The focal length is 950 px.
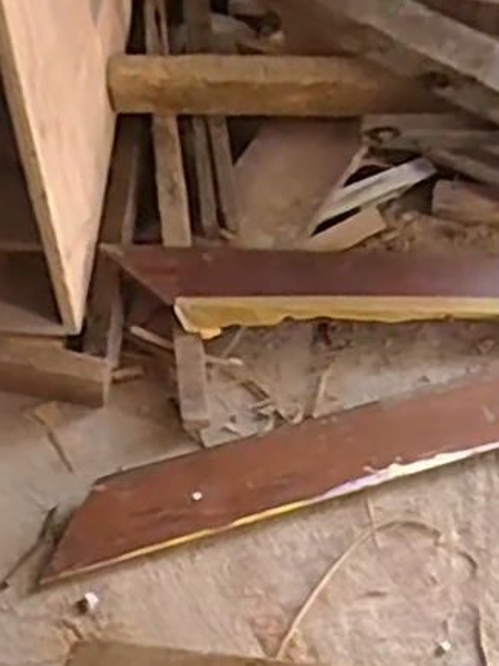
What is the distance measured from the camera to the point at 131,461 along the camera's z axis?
38.87 inches

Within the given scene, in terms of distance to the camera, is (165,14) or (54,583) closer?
(54,583)

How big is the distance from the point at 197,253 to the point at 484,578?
460mm

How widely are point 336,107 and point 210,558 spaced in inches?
21.42

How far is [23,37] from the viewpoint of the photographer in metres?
0.815

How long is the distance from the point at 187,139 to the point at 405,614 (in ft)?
2.024

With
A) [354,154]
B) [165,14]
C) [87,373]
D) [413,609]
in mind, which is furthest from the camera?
[165,14]

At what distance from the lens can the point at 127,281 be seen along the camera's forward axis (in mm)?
1054

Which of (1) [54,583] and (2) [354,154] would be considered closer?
(1) [54,583]

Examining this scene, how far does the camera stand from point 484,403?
1.011 metres

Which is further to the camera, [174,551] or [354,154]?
[354,154]

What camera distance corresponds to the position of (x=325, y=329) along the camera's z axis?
109.8 centimetres

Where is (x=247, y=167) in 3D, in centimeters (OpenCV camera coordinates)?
(-0.2, -19.1, 115.5)

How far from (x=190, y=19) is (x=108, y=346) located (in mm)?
482

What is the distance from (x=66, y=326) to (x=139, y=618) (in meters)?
0.341

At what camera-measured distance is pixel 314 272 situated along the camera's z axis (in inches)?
42.59

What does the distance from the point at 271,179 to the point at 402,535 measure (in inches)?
17.68

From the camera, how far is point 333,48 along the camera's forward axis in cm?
115.0

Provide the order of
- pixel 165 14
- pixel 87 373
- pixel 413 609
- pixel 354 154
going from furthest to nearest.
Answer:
1. pixel 165 14
2. pixel 354 154
3. pixel 87 373
4. pixel 413 609

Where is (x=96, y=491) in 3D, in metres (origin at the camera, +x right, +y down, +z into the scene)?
(-0.151, 0.156, 0.931)

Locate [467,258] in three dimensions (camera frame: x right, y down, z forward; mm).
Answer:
(263, -88, 1158)

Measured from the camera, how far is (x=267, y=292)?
1079 millimetres

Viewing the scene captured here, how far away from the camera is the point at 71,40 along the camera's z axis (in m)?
0.980
